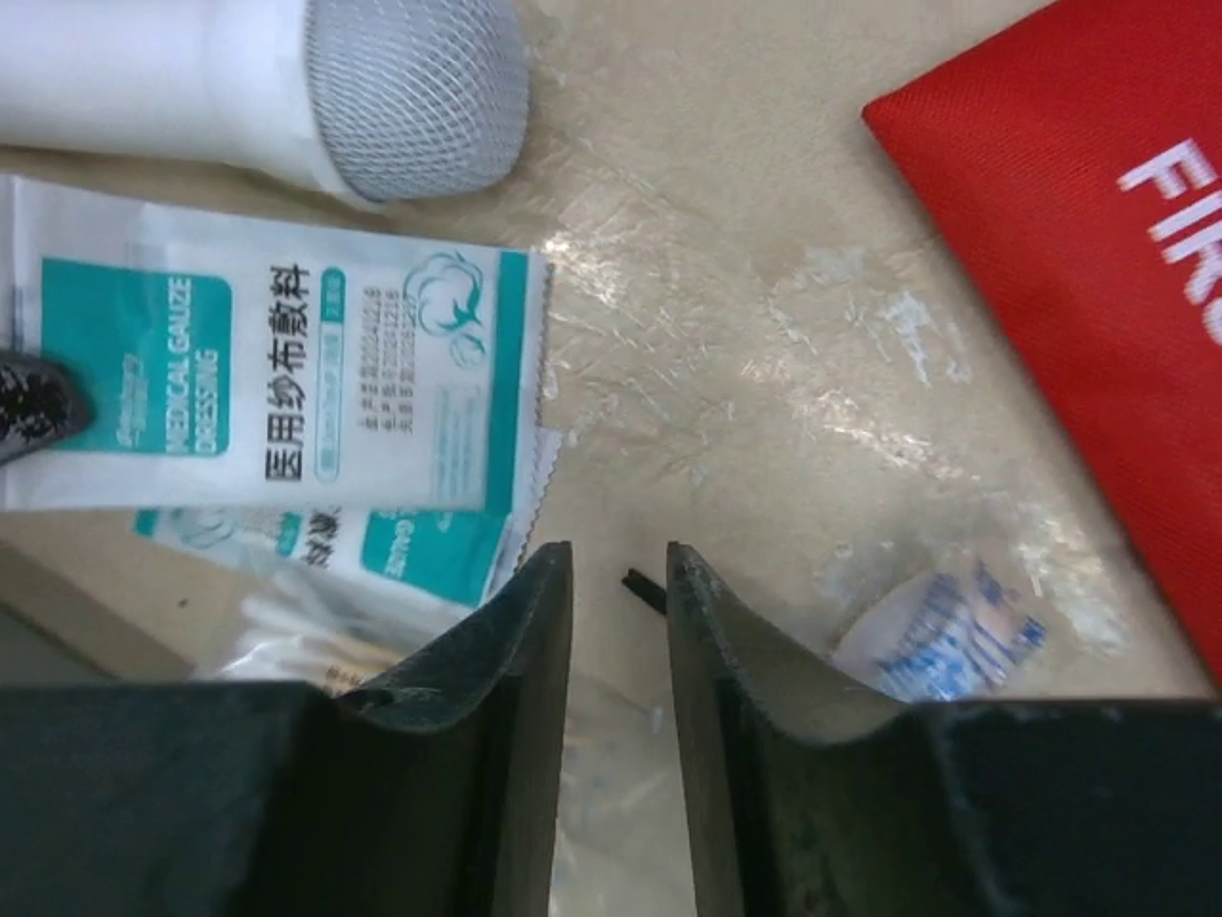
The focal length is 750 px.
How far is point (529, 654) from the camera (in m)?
0.09
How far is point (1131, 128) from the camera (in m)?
0.14
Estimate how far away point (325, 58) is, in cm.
13.0
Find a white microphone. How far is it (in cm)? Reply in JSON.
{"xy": [371, 104], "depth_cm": 13.3}
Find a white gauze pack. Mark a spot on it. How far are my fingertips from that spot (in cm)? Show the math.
Where the fingertips would meet: at (619, 560), depth ≈ 14.9 cm
White gauze pack: at (260, 362), depth ≈ 15.5 cm
Ahead = object depth − fingertip depth = 15.5 − 14.9 = 0.6 cm
Right of the fingertips ≈ -7.5 cm
Down from the fingertips ≈ -4.0 cm
Distance = √(ahead² + right² + down²) = √(0.6² + (-7.5)² + (-4.0)²) = 8.5 cm
